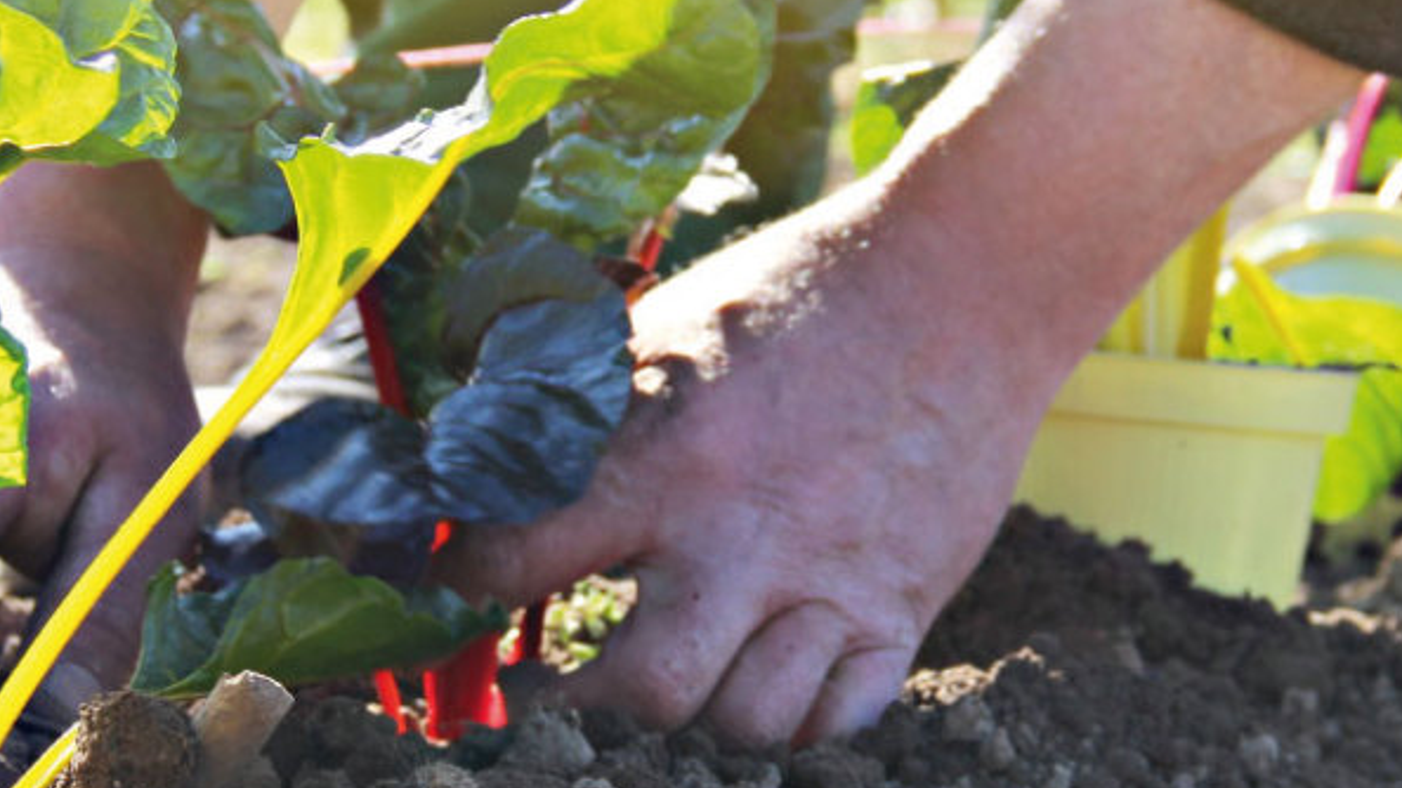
The distance from the camera to the plant pot near 1193,463 is 1086 mm.
